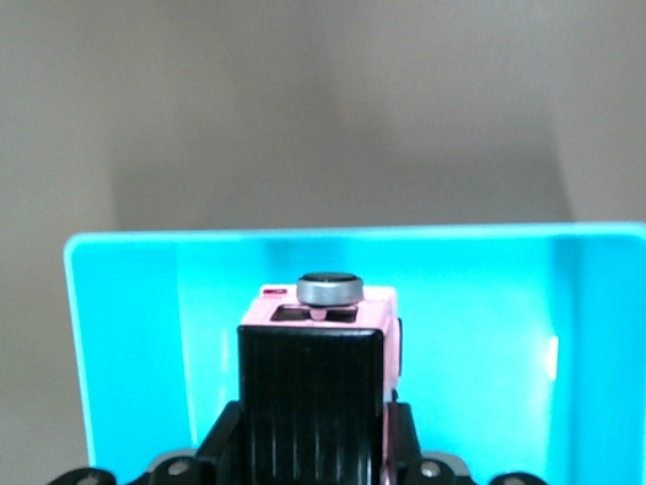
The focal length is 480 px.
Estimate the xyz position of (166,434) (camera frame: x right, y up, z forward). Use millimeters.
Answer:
(-119, -146, 363)

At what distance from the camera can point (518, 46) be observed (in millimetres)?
303

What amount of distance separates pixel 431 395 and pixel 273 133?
0.224m

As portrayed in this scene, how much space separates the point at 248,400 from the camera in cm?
14.2

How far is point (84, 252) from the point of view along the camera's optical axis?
308 mm

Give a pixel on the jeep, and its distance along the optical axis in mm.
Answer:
[321, 378], 137 mm

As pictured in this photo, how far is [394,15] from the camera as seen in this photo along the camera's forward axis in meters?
0.320

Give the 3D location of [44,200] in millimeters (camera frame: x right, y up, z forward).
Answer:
(-230, 34, 407)

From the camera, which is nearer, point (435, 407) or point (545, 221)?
point (545, 221)

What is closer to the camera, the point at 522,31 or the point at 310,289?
the point at 310,289

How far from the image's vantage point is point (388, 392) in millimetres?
152

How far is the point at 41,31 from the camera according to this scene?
0.390 meters

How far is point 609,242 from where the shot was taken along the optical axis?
25.0 centimetres

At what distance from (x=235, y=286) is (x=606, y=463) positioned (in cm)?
27.4

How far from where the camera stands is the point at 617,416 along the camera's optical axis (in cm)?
24.6

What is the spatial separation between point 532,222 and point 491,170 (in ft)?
0.147

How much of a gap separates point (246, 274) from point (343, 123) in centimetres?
13.4

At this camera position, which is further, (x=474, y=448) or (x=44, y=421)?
(x=44, y=421)
